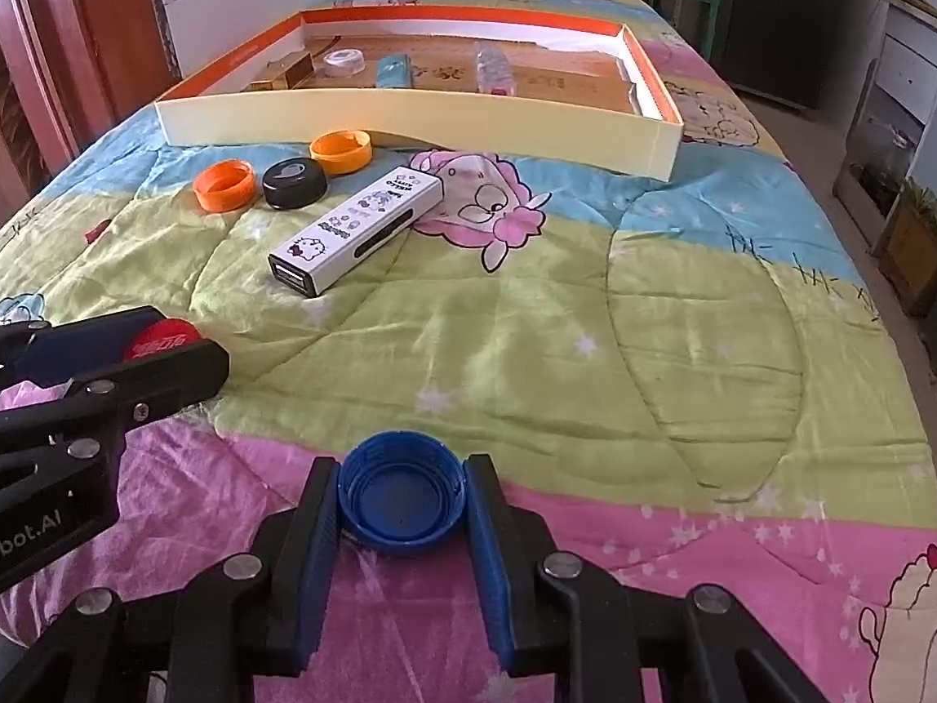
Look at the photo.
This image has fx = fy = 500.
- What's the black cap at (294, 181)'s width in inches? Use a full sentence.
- The breadth of the black cap at (294, 181) is about 1.1 inches.
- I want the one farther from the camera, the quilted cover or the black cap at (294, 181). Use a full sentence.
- Between the quilted cover and the black cap at (294, 181), the object deeper in the scene is the black cap.
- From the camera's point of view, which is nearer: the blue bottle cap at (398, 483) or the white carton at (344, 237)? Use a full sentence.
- Looking at the blue bottle cap at (398, 483) and the white carton at (344, 237), what sits nearer the lens is the blue bottle cap.
